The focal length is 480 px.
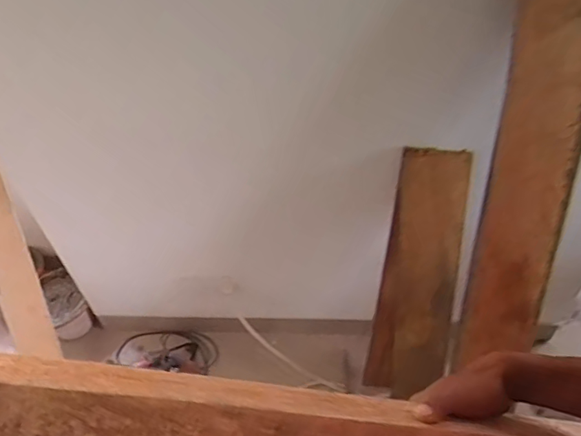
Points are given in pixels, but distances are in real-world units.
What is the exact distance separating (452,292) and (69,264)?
3.727ft

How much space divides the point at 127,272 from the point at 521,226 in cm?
113.2

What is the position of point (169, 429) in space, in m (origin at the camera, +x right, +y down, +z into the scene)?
(-0.079, 0.136, 0.304)

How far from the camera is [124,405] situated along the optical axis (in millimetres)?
291

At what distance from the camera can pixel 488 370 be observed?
44.3 cm

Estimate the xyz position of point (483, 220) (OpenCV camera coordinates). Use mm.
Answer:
(413, 6, 1046)

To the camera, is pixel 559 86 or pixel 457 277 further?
pixel 457 277

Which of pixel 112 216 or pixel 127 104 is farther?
pixel 112 216

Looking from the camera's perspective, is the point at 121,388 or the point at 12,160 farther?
the point at 12,160

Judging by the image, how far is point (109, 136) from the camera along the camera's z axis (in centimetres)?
118.0

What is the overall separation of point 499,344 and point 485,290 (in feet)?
0.470

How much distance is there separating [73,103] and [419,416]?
1.026 metres

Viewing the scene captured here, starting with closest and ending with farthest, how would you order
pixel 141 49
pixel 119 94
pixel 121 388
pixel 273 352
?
pixel 121 388
pixel 141 49
pixel 119 94
pixel 273 352

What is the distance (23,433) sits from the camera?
0.889 feet

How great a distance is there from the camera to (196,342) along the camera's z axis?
166.9 cm

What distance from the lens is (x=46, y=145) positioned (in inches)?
46.17

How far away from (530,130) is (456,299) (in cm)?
48.2

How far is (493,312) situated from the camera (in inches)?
45.11

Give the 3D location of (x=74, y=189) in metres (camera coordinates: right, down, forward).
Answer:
(-0.584, -0.078, 1.260)

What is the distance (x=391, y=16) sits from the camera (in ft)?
3.403

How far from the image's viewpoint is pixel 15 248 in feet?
4.690

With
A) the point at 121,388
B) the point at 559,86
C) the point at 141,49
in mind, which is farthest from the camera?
the point at 141,49

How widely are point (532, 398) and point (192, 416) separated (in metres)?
0.326
